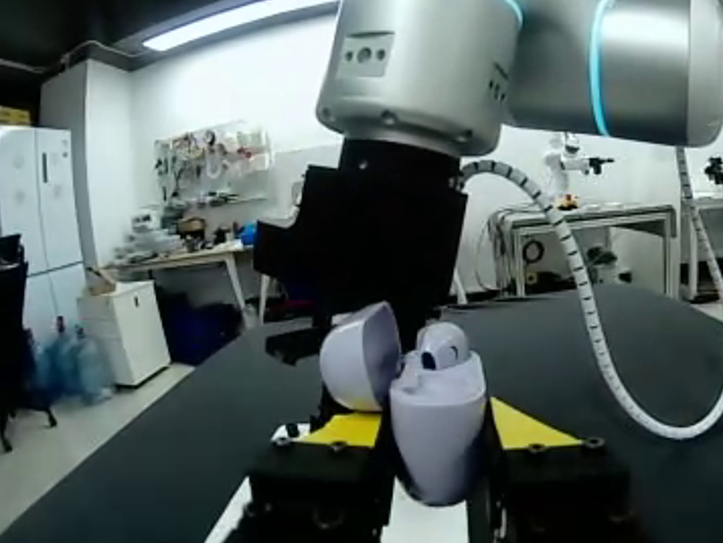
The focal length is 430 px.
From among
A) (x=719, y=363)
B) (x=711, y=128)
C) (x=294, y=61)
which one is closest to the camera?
(x=711, y=128)

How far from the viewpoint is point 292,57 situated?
308.6 centimetres

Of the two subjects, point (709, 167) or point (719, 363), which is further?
point (709, 167)

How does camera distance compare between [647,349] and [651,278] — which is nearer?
[647,349]

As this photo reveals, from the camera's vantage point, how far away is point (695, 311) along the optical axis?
444mm

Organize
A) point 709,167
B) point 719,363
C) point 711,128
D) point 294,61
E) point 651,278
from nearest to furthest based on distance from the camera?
point 711,128 < point 719,363 < point 709,167 < point 651,278 < point 294,61

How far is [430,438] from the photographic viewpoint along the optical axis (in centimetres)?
10.3

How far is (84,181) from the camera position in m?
2.965

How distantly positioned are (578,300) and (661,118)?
45.9 cm

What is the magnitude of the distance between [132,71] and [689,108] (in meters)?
4.469

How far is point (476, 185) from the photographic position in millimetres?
2937

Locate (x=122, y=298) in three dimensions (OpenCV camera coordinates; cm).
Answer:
(-151.4, 19.0, 238.4)

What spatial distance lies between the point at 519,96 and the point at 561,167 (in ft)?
8.174

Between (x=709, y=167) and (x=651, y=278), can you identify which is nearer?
(x=709, y=167)

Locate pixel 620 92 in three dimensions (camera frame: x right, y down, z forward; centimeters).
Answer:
(15.2, -10.8, 20.5)

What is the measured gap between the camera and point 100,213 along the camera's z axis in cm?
310.7

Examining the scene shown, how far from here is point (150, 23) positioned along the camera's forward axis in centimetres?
283.7

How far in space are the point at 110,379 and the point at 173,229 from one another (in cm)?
141.6

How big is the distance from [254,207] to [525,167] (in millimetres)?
2089

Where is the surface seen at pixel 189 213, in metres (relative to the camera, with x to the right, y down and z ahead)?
(-1.484, -0.460, 3.421)

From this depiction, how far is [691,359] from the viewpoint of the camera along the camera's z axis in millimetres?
332

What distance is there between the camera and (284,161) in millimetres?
3195

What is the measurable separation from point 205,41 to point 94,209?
5.609 feet
